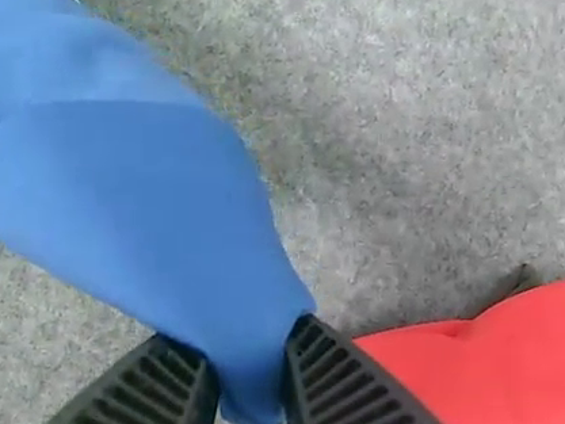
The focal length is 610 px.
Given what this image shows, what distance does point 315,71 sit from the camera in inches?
12.66

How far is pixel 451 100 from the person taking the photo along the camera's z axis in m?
0.340

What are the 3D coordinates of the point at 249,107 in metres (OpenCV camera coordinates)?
(-0.017, -0.053, 0.313)

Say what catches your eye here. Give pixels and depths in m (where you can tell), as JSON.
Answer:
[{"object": "blue shirt", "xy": [125, 184]}, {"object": "red shirt", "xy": [533, 400], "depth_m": 0.292}]

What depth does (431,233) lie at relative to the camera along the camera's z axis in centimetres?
33.6

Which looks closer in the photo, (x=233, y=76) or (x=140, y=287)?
(x=140, y=287)

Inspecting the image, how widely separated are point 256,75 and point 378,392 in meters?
0.237

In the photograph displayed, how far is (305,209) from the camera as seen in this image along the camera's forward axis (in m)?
0.319

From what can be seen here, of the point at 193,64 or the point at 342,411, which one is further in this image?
the point at 193,64

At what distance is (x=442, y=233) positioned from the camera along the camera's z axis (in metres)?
0.338

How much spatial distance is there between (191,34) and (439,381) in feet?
0.675

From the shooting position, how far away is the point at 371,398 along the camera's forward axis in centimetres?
10.1

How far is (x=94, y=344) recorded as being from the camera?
0.293m

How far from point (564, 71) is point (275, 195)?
0.192 metres

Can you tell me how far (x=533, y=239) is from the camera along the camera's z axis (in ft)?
1.157

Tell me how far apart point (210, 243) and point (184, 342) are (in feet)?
0.065

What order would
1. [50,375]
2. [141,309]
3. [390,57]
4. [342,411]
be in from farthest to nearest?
[390,57] → [50,375] → [141,309] → [342,411]

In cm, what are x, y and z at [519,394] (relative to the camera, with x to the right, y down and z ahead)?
(11.4, 8.8, 29.1)
